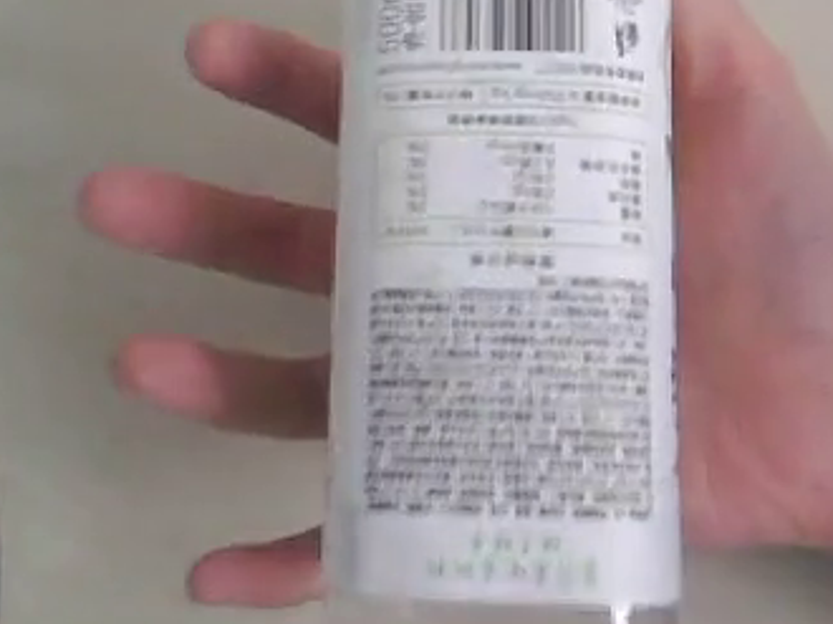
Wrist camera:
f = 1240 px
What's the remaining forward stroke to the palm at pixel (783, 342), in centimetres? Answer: 9.4 centimetres in the pointing direction.
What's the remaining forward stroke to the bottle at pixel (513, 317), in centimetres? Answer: 4.2 centimetres in the pointing direction.
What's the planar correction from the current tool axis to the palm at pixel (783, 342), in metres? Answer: Go 0.059 metres right and 0.035 metres down.
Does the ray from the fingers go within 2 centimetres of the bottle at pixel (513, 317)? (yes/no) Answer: Yes
